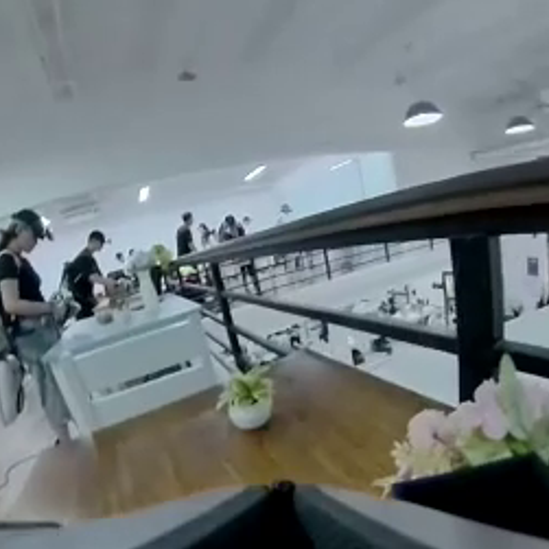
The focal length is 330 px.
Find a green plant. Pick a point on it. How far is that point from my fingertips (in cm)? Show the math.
Where the fingertips would meet: pixel (259, 478), depth ≈ 10.7 cm
Green plant: pixel (248, 390), depth ≈ 45.9 cm
Ahead = object depth - fingertip depth = 45.9 - 10.7 = 35.2 cm
Right of the fingertips ≈ -3.7 cm
Down from the fingertips ≈ 4.1 cm
Distance = √(ahead² + right² + down²) = √(35.2² + (-3.7)² + 4.1²) = 35.6 cm
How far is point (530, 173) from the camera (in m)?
0.273
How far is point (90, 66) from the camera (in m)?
2.803
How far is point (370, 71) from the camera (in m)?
3.877
